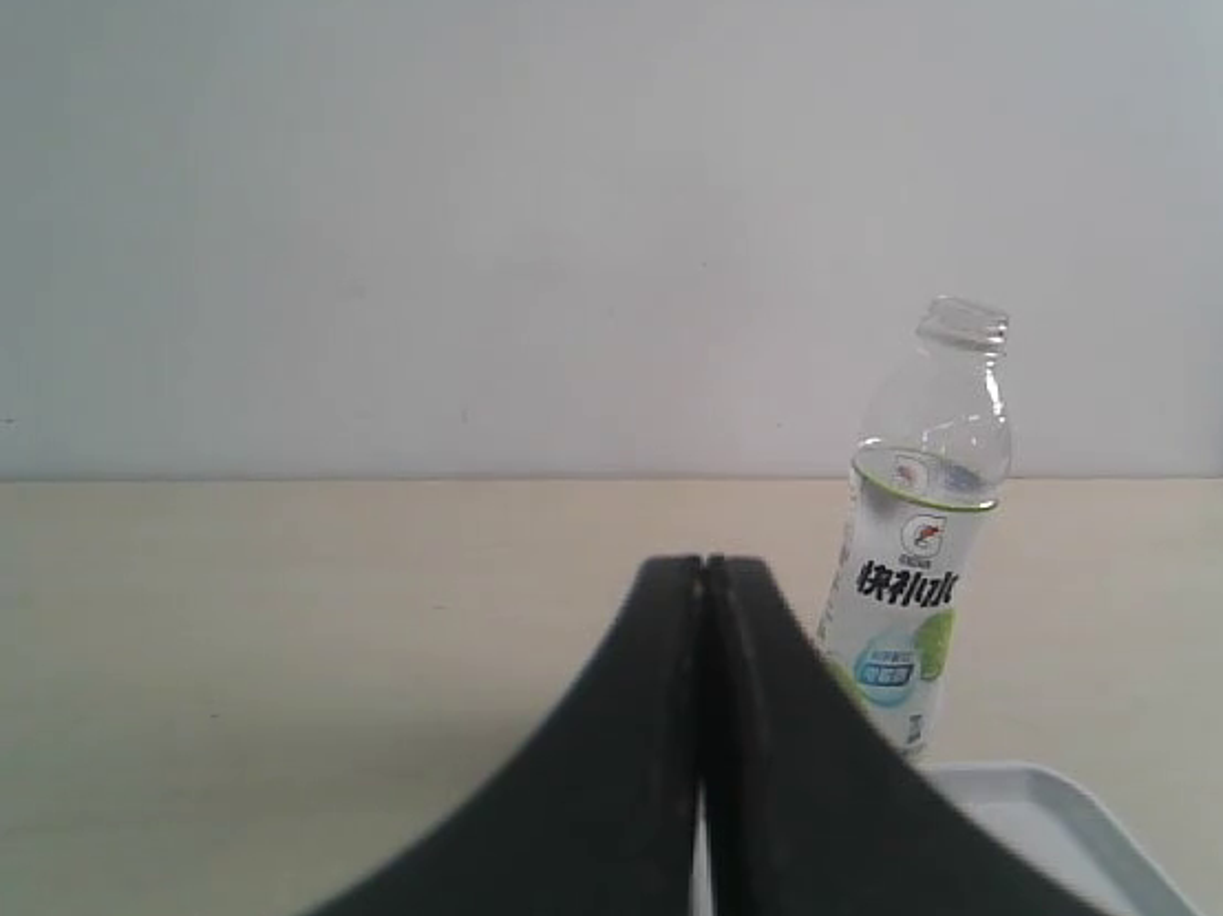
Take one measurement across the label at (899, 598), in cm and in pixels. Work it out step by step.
Physical size ~ 5.6 cm
Edges: (836, 581), (955, 613)
Apparent size = sqrt((955 - 836)**2 + (613 - 581)**2) = 123 px
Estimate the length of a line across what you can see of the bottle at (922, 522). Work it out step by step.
Physical size ~ 5.5 cm
Edges: (853, 502), (974, 538)
Apparent size = sqrt((974 - 853)**2 + (538 - 502)**2) = 126 px
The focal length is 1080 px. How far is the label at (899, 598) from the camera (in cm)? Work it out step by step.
Depth = focal length * physical size / apparent size = 1080 * 5.6 / 123 = 49.2 cm
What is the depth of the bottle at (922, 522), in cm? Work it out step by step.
Depth = focal length * physical size / apparent size = 1080 * 5.5 / 126 = 47.1 cm
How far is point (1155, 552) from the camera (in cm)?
85.6
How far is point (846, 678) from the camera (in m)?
0.507
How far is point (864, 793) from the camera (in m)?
0.074
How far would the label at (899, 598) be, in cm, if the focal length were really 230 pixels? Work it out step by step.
Depth = focal length * physical size / apparent size = 230 * 5.6 / 123 = 10.5 cm
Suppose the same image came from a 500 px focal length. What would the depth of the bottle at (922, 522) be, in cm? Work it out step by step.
Depth = focal length * physical size / apparent size = 500 * 5.5 / 126 = 21.8 cm
